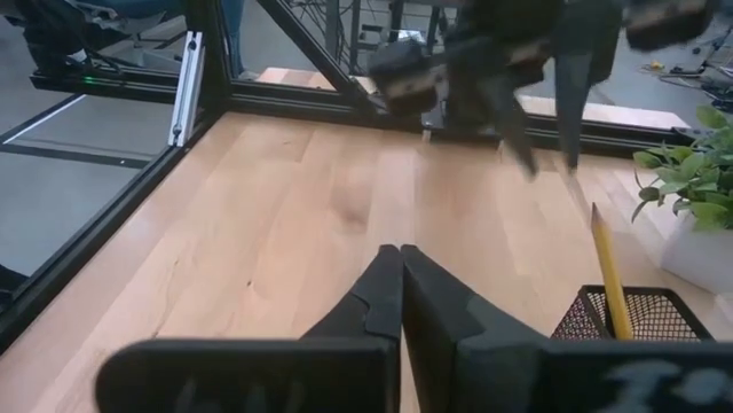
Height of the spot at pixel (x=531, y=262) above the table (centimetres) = 0.0
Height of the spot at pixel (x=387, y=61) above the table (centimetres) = 18.0
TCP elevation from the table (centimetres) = 17.0
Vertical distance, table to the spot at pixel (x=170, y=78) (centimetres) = 2.6
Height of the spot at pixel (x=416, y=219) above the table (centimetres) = 0.0
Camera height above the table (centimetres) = 25.2
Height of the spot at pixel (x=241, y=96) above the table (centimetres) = 1.9
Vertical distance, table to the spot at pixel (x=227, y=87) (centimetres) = 3.2
